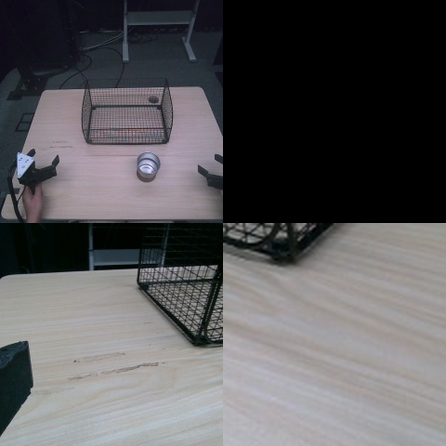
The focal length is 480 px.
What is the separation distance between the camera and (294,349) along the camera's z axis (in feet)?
0.696

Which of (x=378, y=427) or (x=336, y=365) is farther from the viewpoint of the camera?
(x=336, y=365)

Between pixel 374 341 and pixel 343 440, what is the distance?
0.180ft

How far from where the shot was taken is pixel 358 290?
243 millimetres

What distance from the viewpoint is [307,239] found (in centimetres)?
26.4

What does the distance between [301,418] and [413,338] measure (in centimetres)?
6.5

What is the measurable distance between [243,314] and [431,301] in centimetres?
9.1

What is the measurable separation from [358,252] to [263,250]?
53mm

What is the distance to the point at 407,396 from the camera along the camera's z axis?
0.631ft

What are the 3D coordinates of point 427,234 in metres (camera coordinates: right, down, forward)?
(0.053, -0.058, 0.282)

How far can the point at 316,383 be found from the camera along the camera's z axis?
0.198 metres

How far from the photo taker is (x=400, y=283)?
247 millimetres

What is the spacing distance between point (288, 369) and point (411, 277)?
89 mm

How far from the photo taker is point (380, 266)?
0.848 feet

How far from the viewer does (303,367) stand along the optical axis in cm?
20.4

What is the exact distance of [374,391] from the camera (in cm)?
19.4

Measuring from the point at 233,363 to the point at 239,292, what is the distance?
0.165 ft

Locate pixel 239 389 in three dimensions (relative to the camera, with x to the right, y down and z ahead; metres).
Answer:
(-0.039, 0.023, 0.195)

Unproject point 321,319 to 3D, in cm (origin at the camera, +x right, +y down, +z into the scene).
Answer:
(-0.7, -0.7, 22.7)
